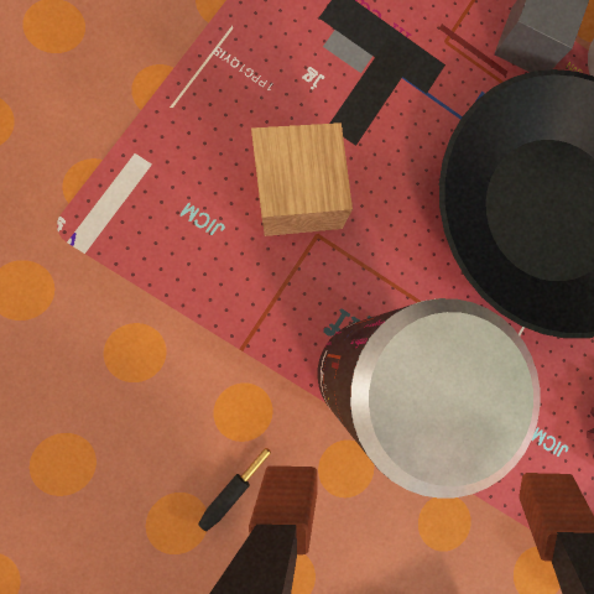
Question: Going 200 mm along the direction the fingers point: short of the point at (x=77, y=561) still?
Answer: no

Question: Tell me how far the end effector's fingertips are from the plate at pixel (x=564, y=204). Use a full sentence.
Answer: The Euclidean distance from the gripper fingertips to the plate at pixel (x=564, y=204) is 223 mm.

Question: Distance the end effector must still advance to come level with the plug at pixel (x=230, y=494)? Use a full sentence.
Answer: For the fingertips to be even with the plug at pixel (x=230, y=494), the arm must advance 104 mm.

Question: What is the distance that the fingertips are from the cube at pixel (x=302, y=178)? Use a full sentence.
Answer: The distance from the fingertips to the cube at pixel (x=302, y=178) is 155 mm.

Question: how far to the cube at pixel (x=540, y=32) from the fingertips
Use a full sentence.
Answer: The cube at pixel (x=540, y=32) is located 246 mm from the end effector's fingertips.

Question: State whether the plug at pixel (x=230, y=494) appears left or right of the gripper. Use a full sentence.
Answer: With respect to the fingers, the plug at pixel (x=230, y=494) is located on the left.

Question: Which one is the hand closer to, the point at (x=288, y=94) or the can at pixel (x=434, y=395)? Use a full sentence.
Answer: Comparing distances from the fingertips to the point at (x=288, y=94) and to the can at pixel (x=434, y=395), the shorter one belongs to the can at pixel (x=434, y=395).

Question: Does the end effector need a leftward or rightward shift to align with the point at (x=77, y=561)? Use a full sentence.
Answer: With the gripper as reference, the point at (x=77, y=561) sits to the left.

